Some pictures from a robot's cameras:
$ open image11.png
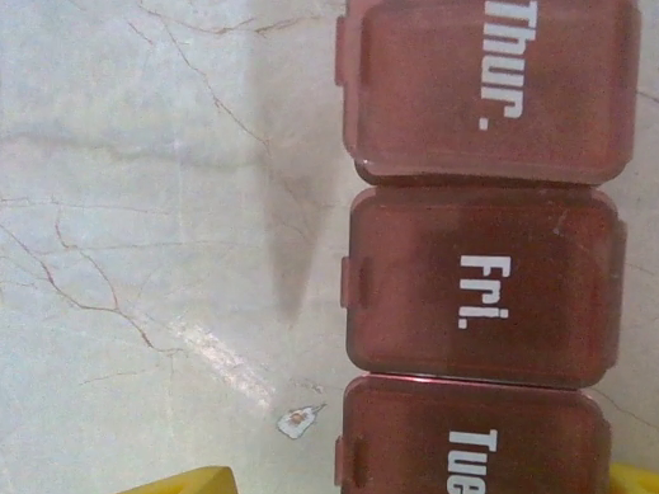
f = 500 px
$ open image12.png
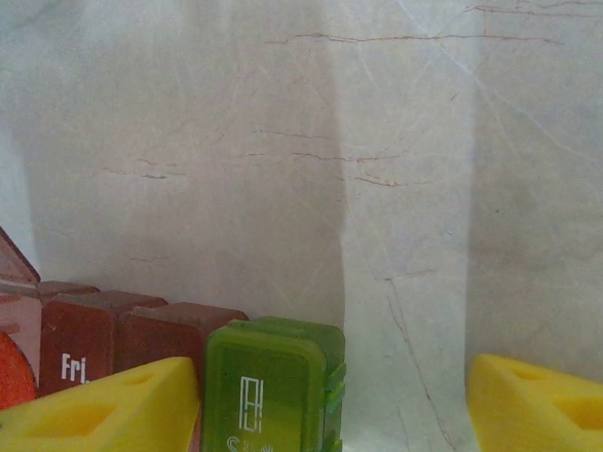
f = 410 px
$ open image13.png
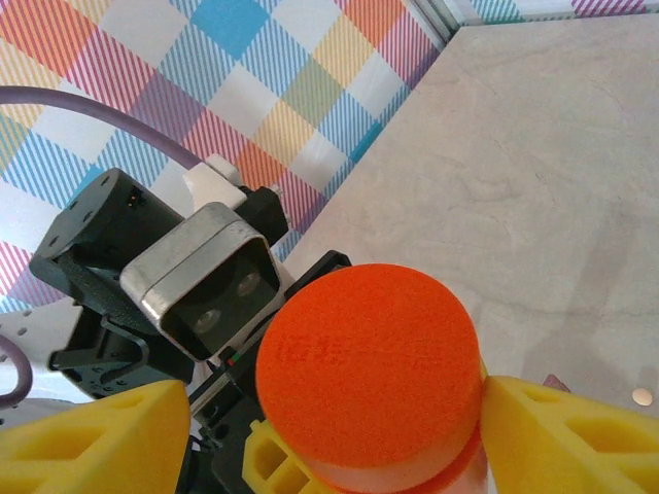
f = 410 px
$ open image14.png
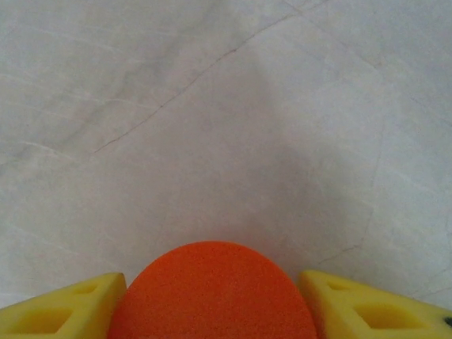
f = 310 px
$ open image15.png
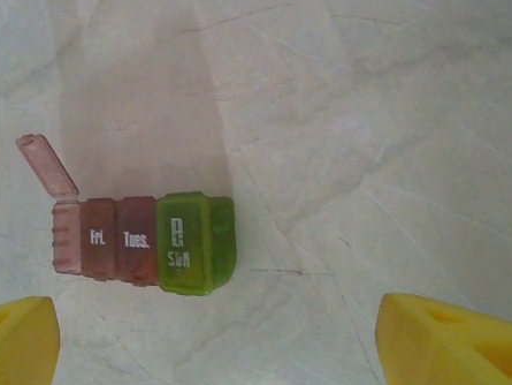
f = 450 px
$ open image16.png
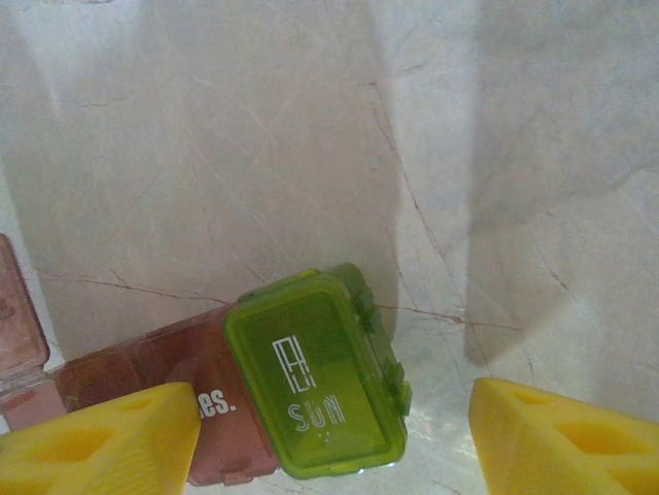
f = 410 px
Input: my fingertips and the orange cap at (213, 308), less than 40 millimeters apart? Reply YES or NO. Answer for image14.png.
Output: YES
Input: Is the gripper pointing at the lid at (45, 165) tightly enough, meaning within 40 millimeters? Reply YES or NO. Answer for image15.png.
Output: NO
